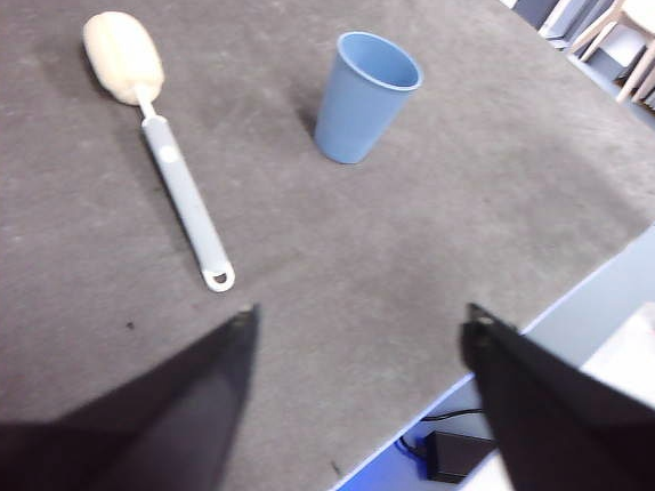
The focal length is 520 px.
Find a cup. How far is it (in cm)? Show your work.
Location: (360, 109)
Endpoints: (353, 162), (385, 39)
Size in the image = √((385 − 353)² + (162 − 39)²) = 127 px
Real size ≈ 12.3 cm
Depth = focal length × real size / size in the image = 520 × 12.3 / 127 = 50.4 cm
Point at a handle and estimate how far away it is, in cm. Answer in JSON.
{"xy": [215, 267], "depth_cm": 37.4}
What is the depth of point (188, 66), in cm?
53.2
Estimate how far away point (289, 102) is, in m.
0.56
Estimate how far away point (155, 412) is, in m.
0.08
